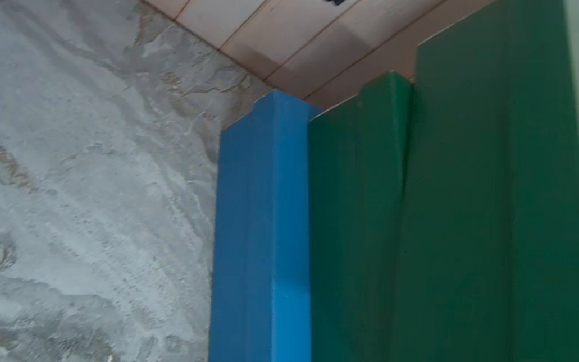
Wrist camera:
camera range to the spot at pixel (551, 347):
17 cm
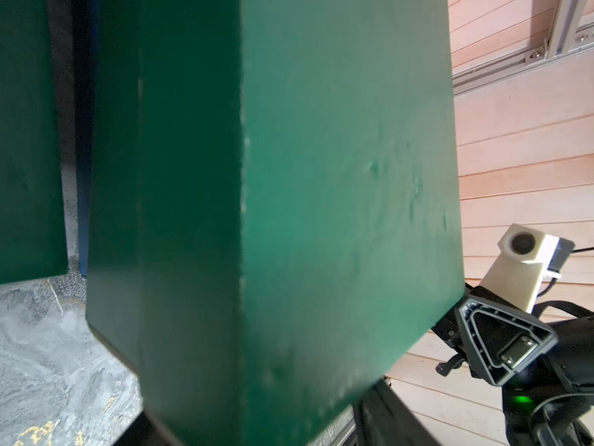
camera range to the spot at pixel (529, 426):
28 cm
